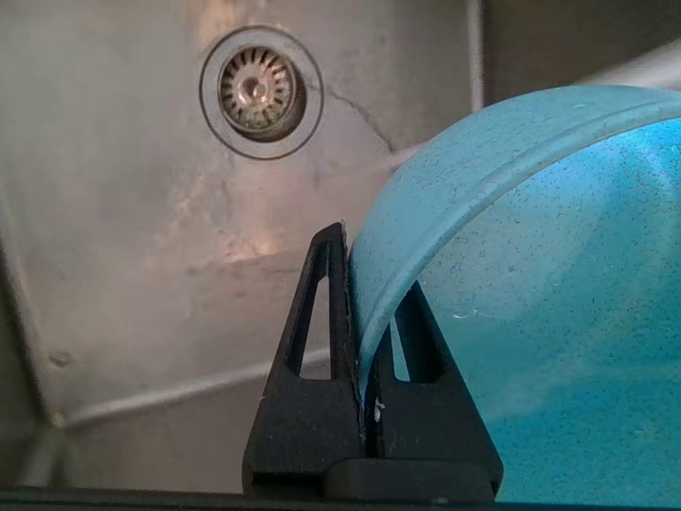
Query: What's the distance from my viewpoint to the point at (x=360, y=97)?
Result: around 46.3 cm
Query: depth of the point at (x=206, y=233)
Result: around 42.3 cm
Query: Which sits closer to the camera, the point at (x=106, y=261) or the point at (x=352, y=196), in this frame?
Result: the point at (x=106, y=261)
